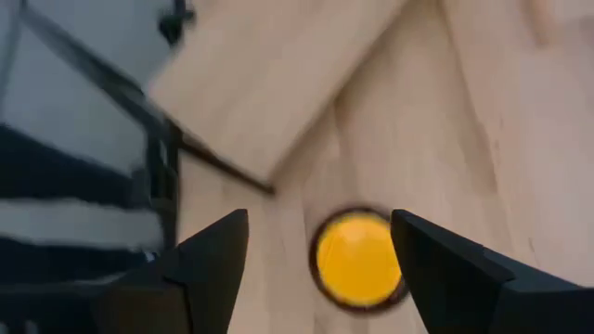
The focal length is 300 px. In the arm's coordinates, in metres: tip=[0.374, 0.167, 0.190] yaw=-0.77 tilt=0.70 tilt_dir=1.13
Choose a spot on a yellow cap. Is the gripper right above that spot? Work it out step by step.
Yellow cap: at (355, 258)
Spot straight below the gripper: (344, 234)
Gap right in the picture ≈ 0.005 m
Gap up in the picture ≈ -0.013 m
Picture right, in the arm's axes = (cos(yaw), sin(yaw)) = (cos(-0.77), sin(-0.77)) = (0.718, -0.696)
Picture up, in the arm's axes = (-sin(yaw), cos(yaw)) = (0.696, 0.718)
Move = gap right × picture right + gap up × picture up = 0.005 × (0.718, -0.696) + (-0.013) × (0.696, 0.718) = (-0.005, -0.013) m
New position = tip + move = (0.374, 0.167) + (-0.005, -0.013) = (0.369, 0.154) m
Length of the move = √((-0.005)² + (-0.013)²) = 0.014 m
Lined up (within 0.02 m)? 0.014 < 0.02, so yes
